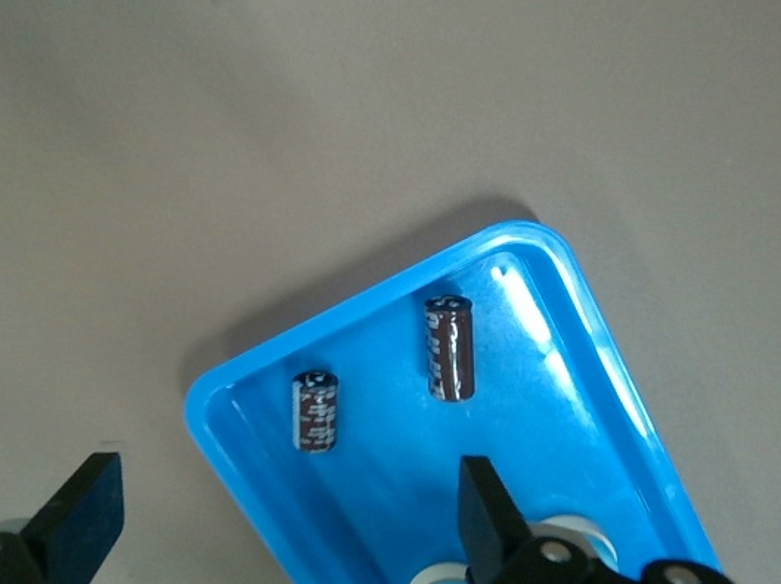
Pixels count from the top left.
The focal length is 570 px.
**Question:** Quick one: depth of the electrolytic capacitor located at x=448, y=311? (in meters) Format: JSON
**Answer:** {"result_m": 0.339}

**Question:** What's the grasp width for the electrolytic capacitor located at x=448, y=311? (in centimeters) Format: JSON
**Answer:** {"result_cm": 2.7}

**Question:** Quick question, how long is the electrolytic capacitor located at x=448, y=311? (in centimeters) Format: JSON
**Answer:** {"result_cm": 6.5}

